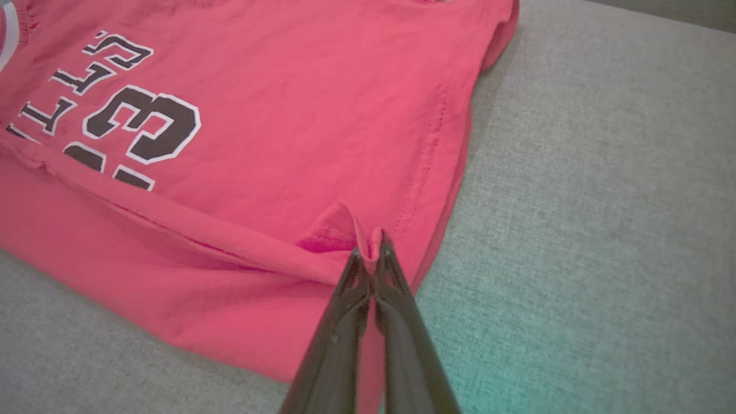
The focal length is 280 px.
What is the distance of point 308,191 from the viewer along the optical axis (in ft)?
0.451

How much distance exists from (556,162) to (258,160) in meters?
0.147

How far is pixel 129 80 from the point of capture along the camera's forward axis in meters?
0.178

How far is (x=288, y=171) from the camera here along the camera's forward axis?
0.467ft

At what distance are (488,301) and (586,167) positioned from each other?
3.18 inches

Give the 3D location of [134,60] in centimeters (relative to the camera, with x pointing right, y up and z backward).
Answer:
(-16.0, 11.6, -18.5)

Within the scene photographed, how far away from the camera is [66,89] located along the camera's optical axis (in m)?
0.180

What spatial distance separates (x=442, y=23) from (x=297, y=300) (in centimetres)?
18.1

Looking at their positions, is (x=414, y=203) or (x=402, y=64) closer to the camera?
(x=414, y=203)

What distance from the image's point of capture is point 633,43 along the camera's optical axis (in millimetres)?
164

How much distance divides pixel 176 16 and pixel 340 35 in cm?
13.1

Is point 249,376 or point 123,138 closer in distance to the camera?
point 249,376

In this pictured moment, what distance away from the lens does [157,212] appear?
13.0cm

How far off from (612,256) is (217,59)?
243 mm

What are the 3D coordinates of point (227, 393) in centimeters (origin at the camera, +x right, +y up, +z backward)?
(-5.9, -6.8, -11.6)

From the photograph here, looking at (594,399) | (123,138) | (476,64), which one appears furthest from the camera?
(123,138)

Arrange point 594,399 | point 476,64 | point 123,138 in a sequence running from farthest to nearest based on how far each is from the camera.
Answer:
point 123,138, point 476,64, point 594,399

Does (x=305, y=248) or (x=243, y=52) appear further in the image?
(x=243, y=52)

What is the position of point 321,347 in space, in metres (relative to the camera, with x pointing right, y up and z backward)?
(-0.011, -0.027, -0.066)

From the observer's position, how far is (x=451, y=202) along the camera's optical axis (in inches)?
5.03

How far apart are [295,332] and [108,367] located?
9.7cm

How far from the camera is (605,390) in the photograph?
0.102m

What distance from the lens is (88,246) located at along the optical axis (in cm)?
13.8
